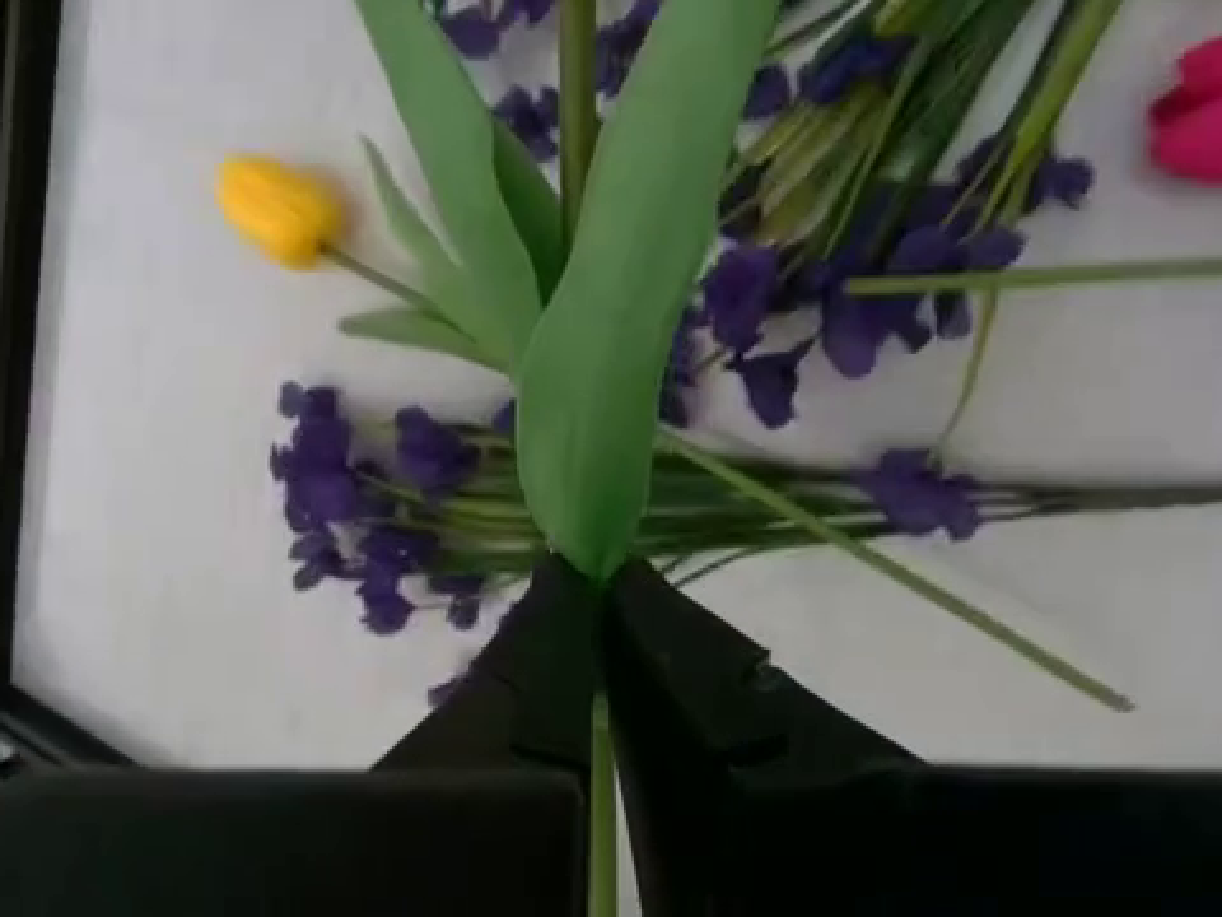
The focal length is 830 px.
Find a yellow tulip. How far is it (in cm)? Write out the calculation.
Position in the image: (281, 205)
Edge pixels: (225, 163), (327, 243)
Apparent size = √((327 − 225)² + (243 − 163)²) = 130 px
Physical size ≈ 4.6 cm
Distance from the camera = focal length × physical size / apparent size = 830 × 4.6 / 130 = 29.4 cm
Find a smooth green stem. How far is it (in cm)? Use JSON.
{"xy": [767, 497], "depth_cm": 25.1}
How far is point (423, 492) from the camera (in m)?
0.291
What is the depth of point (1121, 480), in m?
0.229
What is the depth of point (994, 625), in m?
0.248
